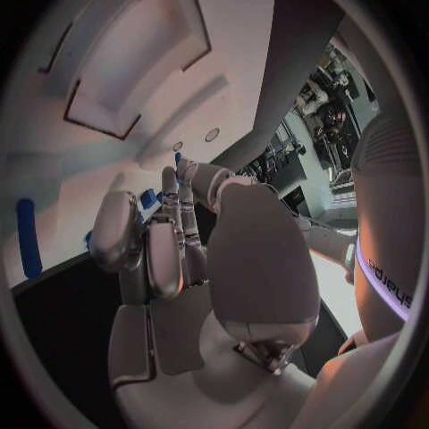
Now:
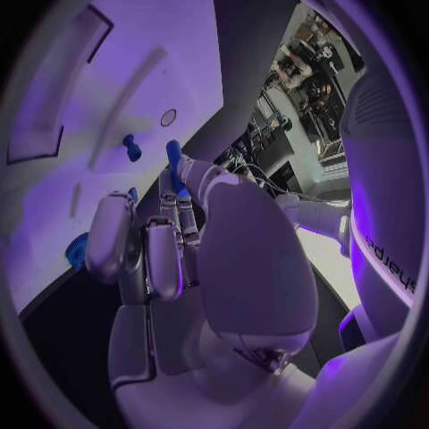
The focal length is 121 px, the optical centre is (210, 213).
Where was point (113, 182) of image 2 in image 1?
[150, 181]
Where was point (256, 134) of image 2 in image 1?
[270, 156]
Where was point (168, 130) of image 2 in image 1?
[209, 145]
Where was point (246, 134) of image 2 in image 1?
[263, 155]
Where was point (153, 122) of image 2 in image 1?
[200, 136]
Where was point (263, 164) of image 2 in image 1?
[276, 186]
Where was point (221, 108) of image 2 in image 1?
[251, 131]
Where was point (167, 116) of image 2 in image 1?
[211, 133]
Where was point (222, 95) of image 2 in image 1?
[254, 119]
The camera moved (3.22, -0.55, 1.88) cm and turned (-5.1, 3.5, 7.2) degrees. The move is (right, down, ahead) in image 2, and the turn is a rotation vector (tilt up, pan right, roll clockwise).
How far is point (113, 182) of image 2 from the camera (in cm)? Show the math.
Same point in image 1: (150, 181)
Lens distortion: too large to triangulate
Depth by eye ≈ 13.0 cm
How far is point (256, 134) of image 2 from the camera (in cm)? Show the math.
Same point in image 1: (270, 156)
Lens distortion: too large to triangulate
Depth by eye ≈ 121.2 cm
